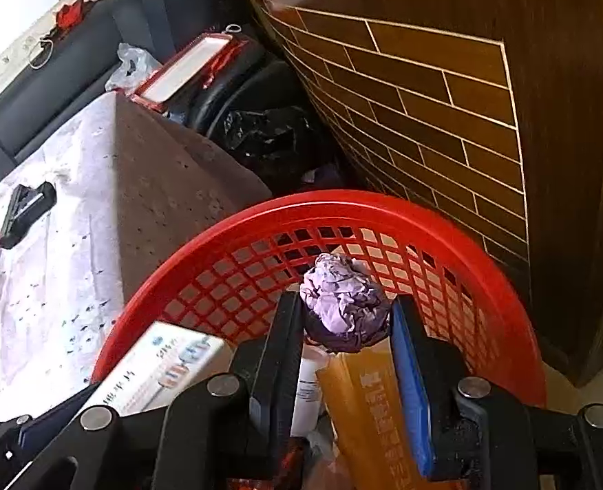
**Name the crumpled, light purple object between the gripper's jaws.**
A wad of crumpled paper

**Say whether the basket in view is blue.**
No, the basket is red.

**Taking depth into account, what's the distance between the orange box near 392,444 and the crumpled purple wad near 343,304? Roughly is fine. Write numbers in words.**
ninety-eight millimetres

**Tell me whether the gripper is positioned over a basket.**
Yes, it is.

